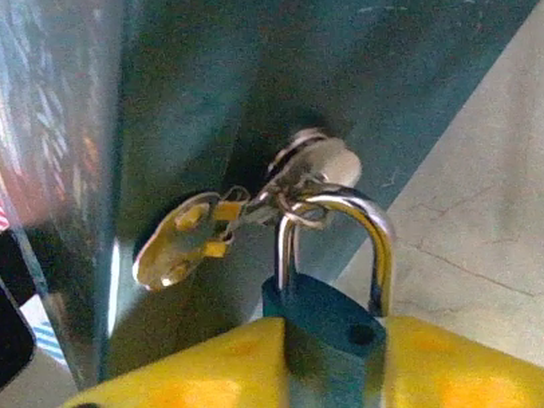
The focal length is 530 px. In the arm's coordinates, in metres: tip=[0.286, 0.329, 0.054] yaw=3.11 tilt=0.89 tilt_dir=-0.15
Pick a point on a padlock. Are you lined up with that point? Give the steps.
Padlock: at (330, 326)
Where the gripper would land, going straight down: (334, 345)
Gap right in the image ~ 0.002 m
Gap up in the image ~ 0.007 m
Image right, in the arm's axes = (cos(yaw), sin(yaw)) = (cos(3.11), sin(3.11)) = (-1.000, 0.032)
Image up, in the arm's axes = (-sin(yaw), cos(yaw)) = (-0.032, -1.000)
Move = gap right * image right + gap up * image up = 0.002 * (-1.000, 0.032) + 0.007 * (-0.032, -1.000) = (-0.002, -0.007) m
New position = tip + move = (0.286, 0.329) + (-0.002, -0.007) = (0.284, 0.322) m
Length of the move = sqrt((-0.002)**2 + (-0.007)**2) = 0.007 m
Lined up (within 0.02 m)? 0.007 < 0.02, so yes
